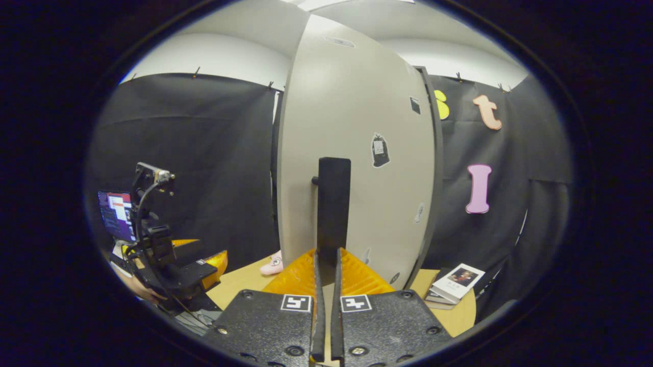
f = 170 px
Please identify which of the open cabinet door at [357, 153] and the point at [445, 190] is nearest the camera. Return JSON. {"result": "open cabinet door at [357, 153]"}
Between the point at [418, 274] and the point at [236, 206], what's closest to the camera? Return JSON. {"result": "point at [418, 274]"}
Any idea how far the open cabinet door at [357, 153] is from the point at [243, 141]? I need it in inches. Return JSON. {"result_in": 39.0}
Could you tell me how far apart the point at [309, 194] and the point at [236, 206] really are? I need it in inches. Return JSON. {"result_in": 38.3}
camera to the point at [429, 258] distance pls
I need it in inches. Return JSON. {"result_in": 25.7}
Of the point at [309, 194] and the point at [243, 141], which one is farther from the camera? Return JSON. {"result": "point at [243, 141]"}
